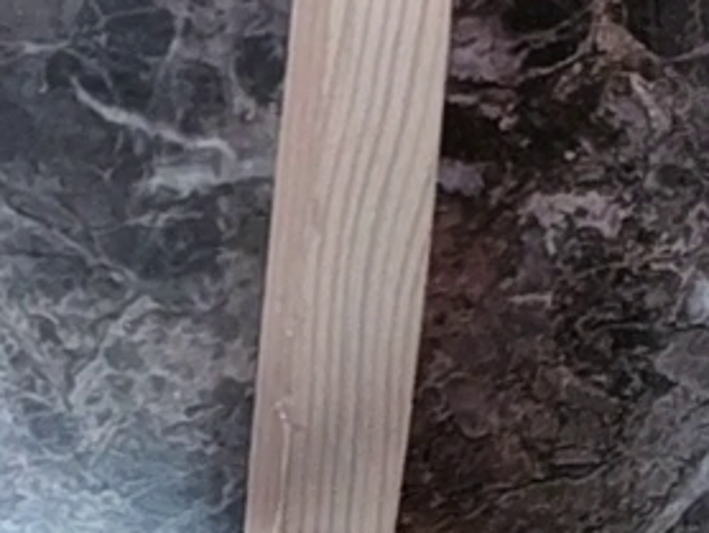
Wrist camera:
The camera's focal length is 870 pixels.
**What's the range from the camera to point 646,498?
Options: 73 mm | 124 mm**
124 mm

**please estimate depth for point 223,174
Options: 65 mm | 123 mm**
123 mm

**70 mm: is point 14,42 farther than that from the camera?
Options: No | Yes**
Yes

**How far off is point 386,325 from whoever took this picture?
Options: 48 mm | 104 mm**
104 mm

**From where the camera is, is point 595,511 the more distant one compared to point 414,57?
Options: Yes | No**
Yes

**At what distance from the camera does point 220,118 appear?
Options: 253 mm | 122 mm**
122 mm

**Straight-line distance, point 386,325 to point 223,174?
Options: 55 mm | 35 mm | 86 mm | 23 mm**
35 mm

